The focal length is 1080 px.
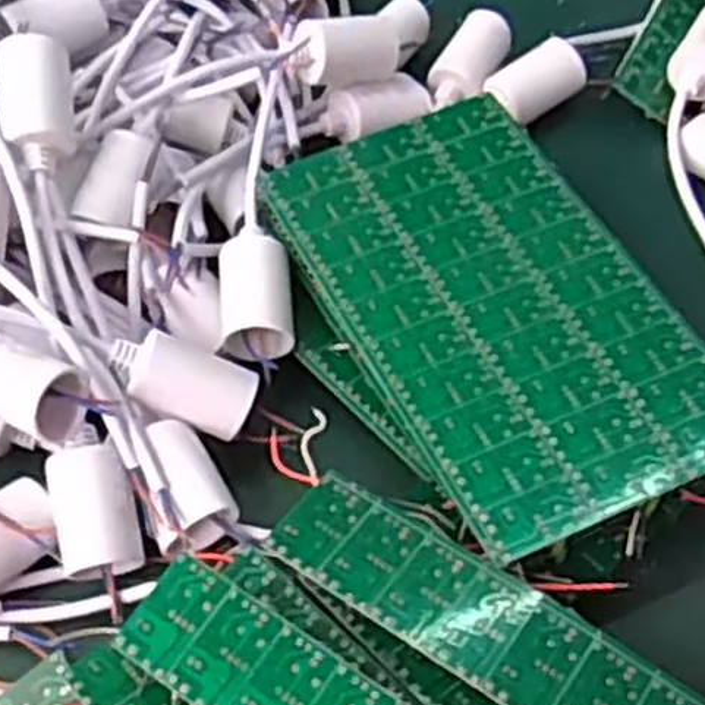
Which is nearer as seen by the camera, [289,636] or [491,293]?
[289,636]

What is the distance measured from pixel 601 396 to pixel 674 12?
9.95 inches

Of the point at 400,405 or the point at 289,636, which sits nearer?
the point at 289,636

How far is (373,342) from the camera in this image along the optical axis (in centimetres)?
39.9

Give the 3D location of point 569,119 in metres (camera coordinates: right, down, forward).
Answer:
(0.108, -0.115, 0.551)

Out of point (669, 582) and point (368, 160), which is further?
point (368, 160)

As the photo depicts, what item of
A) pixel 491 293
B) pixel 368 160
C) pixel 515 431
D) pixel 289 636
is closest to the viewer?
pixel 289 636

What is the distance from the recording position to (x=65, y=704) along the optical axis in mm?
342

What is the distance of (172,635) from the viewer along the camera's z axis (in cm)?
32.1

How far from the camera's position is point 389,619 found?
1.061 ft

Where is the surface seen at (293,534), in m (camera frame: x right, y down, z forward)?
(-0.019, 0.058, 0.341)

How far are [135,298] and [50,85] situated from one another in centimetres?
8.6

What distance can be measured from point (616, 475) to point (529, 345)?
0.06 metres

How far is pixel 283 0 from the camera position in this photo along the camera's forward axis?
1.786 ft

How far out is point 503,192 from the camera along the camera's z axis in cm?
44.4

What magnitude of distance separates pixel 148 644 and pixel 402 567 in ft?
0.27

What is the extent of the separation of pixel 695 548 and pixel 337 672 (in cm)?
15.0

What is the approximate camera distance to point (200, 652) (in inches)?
12.50

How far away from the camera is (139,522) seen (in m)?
0.38

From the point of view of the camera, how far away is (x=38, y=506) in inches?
14.91

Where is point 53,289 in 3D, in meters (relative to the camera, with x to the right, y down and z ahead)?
(-0.110, -0.023, 0.405)

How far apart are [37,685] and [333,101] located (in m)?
0.30

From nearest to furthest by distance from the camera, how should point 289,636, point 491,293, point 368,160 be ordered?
1. point 289,636
2. point 491,293
3. point 368,160
